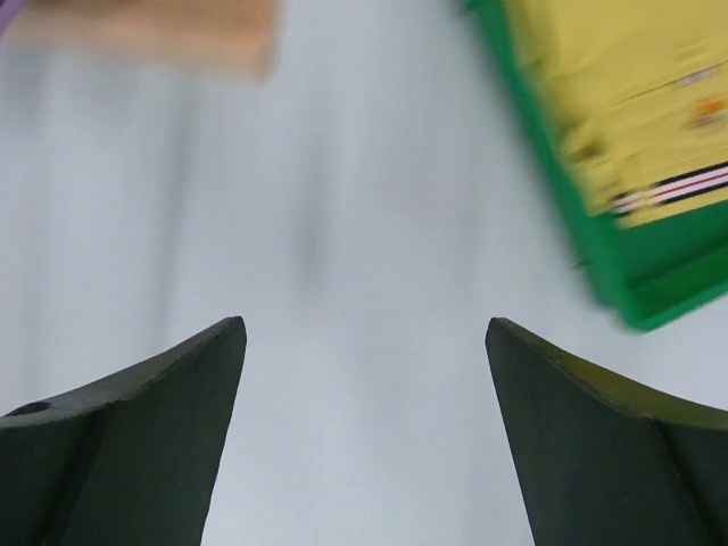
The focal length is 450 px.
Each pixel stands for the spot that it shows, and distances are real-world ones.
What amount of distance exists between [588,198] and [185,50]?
1.115 feet

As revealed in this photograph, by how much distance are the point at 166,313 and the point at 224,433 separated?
28.8cm

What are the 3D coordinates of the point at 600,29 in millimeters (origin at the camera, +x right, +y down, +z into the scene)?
(182, -195, 347)

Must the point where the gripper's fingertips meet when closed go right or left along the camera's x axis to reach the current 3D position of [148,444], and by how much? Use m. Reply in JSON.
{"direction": "left", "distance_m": 0.041}

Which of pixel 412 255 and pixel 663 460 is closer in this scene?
pixel 663 460

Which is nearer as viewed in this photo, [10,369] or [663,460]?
[663,460]

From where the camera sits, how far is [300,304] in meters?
0.388

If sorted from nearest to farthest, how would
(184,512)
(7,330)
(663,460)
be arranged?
(663,460) → (184,512) → (7,330)

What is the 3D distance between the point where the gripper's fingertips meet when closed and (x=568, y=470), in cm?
7.6

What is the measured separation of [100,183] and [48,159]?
48mm

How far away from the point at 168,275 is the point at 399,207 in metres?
0.208

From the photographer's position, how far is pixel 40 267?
373 millimetres

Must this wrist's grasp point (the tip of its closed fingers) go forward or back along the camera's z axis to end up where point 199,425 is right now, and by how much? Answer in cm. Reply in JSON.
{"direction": "back", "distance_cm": 4.0}

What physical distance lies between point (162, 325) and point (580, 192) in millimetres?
360

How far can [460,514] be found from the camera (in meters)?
0.396

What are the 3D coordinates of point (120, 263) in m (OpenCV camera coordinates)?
(-0.213, -0.011, 0.378)

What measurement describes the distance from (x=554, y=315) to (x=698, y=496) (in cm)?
36.7

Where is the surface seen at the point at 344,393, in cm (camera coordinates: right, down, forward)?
(-2.2, 10.3, 39.0)

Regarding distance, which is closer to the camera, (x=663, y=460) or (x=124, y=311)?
(x=663, y=460)

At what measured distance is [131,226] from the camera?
378mm

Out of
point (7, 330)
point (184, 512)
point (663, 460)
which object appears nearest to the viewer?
point (663, 460)

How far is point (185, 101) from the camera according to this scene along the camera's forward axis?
38.2 centimetres

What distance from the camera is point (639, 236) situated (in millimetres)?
404

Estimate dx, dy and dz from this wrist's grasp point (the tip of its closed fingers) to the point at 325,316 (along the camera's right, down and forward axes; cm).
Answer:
(-3.7, 1.9, 24.0)

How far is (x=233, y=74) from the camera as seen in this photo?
38.3 centimetres

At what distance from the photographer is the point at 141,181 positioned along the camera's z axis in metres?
0.379

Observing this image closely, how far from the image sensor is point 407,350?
0.394m
